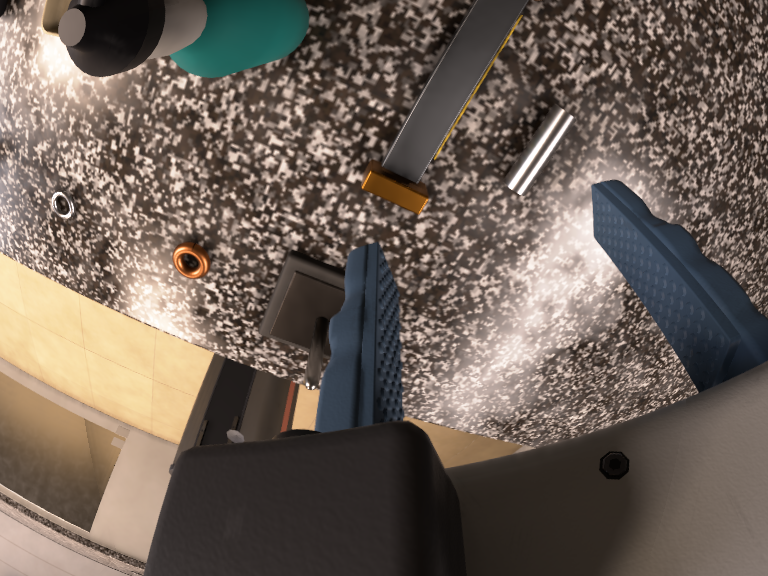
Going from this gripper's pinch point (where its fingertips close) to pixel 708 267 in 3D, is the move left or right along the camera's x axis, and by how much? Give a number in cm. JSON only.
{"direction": "right", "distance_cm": 7.4}

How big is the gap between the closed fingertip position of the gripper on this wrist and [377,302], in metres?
0.03

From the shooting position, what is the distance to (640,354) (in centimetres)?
40.6

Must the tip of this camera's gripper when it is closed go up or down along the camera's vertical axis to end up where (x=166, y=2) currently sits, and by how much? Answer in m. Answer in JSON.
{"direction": "up", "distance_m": 0.079}

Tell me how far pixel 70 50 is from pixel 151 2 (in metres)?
0.03

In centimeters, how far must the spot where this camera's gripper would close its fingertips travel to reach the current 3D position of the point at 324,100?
17.2

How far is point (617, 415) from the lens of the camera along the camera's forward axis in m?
0.48

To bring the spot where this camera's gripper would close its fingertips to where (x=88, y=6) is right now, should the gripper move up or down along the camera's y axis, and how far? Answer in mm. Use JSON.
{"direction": "up", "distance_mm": 61}

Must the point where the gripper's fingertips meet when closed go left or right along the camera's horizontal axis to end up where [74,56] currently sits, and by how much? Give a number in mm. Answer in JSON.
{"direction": "left", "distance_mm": 90}

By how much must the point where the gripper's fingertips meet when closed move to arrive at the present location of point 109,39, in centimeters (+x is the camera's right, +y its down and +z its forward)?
(-7.3, -5.6, -6.6)

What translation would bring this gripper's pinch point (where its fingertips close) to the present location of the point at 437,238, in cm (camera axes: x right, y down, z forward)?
(4.1, -3.2, 18.0)

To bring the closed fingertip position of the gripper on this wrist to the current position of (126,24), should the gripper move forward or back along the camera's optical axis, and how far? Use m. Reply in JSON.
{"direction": "back", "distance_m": 0.067}

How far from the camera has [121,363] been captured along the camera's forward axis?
5.842 ft

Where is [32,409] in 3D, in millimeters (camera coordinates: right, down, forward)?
(-2323, 803, 1784)

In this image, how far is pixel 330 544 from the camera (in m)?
0.03

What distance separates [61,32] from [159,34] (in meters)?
0.03

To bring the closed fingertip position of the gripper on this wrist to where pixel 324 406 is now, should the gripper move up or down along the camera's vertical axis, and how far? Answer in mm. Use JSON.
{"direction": "down", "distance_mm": 33}

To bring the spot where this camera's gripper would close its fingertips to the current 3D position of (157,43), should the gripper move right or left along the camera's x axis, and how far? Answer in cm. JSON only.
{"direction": "left", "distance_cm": 6.7}

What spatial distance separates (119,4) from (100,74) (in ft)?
0.07

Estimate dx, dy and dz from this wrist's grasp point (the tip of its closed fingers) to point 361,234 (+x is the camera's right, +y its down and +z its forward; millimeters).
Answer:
(-20, -35, 178)
